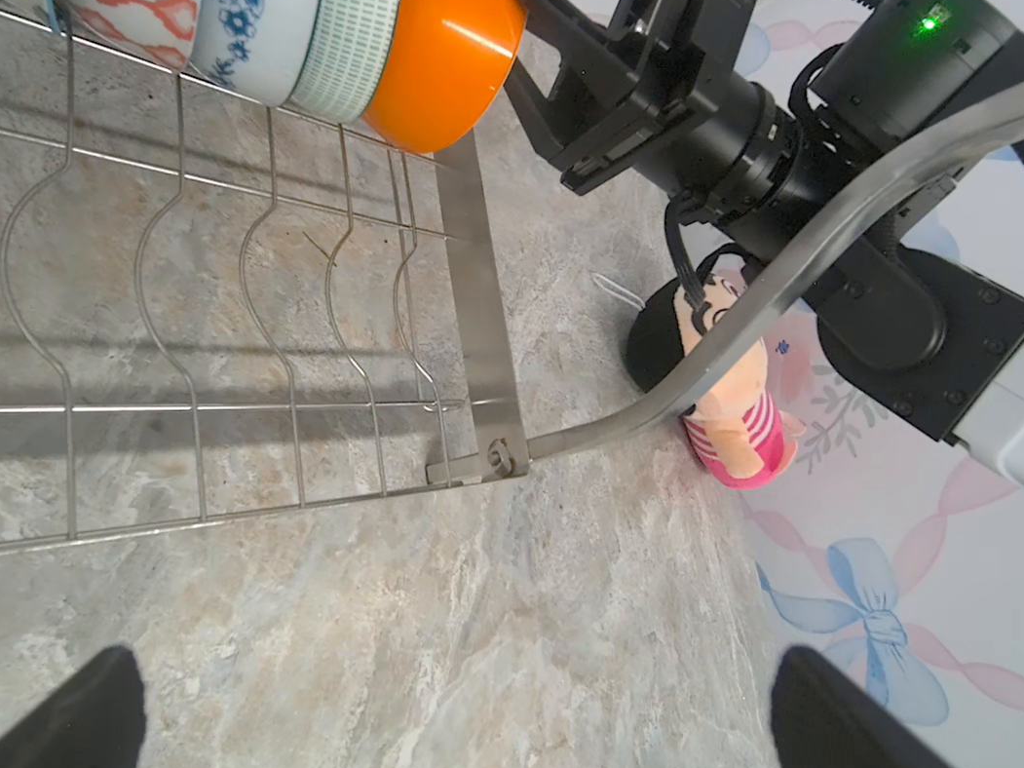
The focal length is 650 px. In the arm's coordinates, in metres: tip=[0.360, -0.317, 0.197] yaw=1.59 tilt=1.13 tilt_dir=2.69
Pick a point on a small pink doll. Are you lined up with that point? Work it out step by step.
Small pink doll: pixel (735, 412)
Going straight down, the gripper lands at: (61, 673)
Gap right in the image ≈ 0.401 m
Gap up in the image ≈ 0.155 m
Image right, in the arm's axes = (cos(yaw), sin(yaw)) = (cos(1.59), sin(1.59)) = (-0.019, 1.000)
Image up, in the arm's axes = (-sin(yaw), cos(yaw)) = (-1.000, -0.019)
Move = gap right * image right + gap up * image up = 0.401 * (-0.019, 1.000) + 0.155 * (-1.000, -0.019) = (-0.163, 0.398) m
Goal = tip + move = (0.360, -0.317) + (-0.163, 0.398) = (0.197, 0.081) m
Distance to move = sqrt((-0.163)^2 + 0.398^2) = 0.430 m
Lined up (within 0.02 m)? 0.430 >= 0.02, so no
